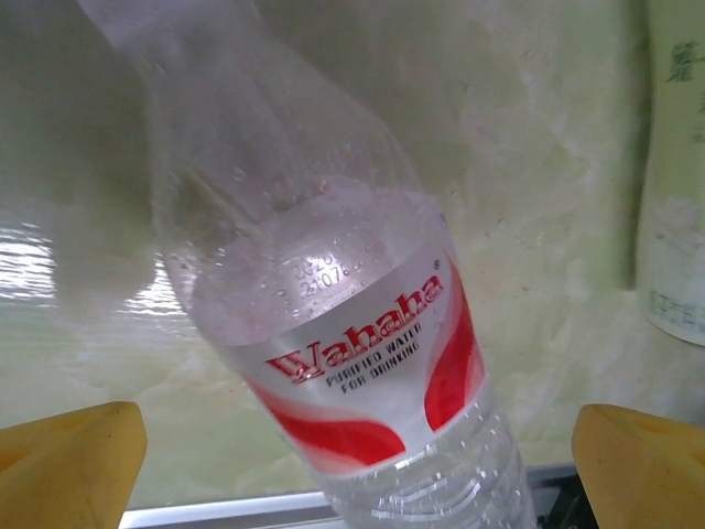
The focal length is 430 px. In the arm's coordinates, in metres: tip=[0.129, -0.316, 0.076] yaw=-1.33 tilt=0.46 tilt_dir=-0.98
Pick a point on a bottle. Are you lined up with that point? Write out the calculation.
Bottle: pixel (310, 256)
Going straight down, the gripper lands at: (357, 399)
Error right in the image ≈ -0.008 m
Error up in the image ≈ 0.032 m
Image right, in the arm's axes = (cos(yaw), sin(yaw)) = (cos(-1.33), sin(-1.33)) = (0.238, -0.971)
Image up, in the arm's axes = (-sin(yaw), cos(yaw)) = (0.971, 0.238)
Move = error right × image right + error up × image up = -0.008 × (0.238, -0.971) + 0.032 × (0.971, 0.238) = (0.029, 0.015) m
New position = tip + move = (0.129, -0.316) + (0.029, 0.015) = (0.158, -0.301) m
Distance to move = √(0.029² + 0.015²) = 0.033 m
Lined up (within 0.02 m)? 0.033 ≥ 0.02, so no
